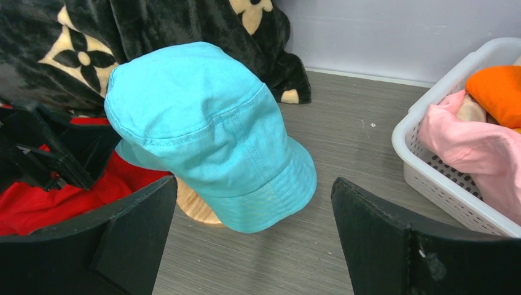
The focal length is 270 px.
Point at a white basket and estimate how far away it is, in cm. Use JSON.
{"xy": [447, 187], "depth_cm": 26.8}
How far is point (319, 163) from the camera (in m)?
0.422
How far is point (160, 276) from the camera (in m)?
0.365
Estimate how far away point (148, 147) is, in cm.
21.6
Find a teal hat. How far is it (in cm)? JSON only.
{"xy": [194, 115], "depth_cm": 21.3}
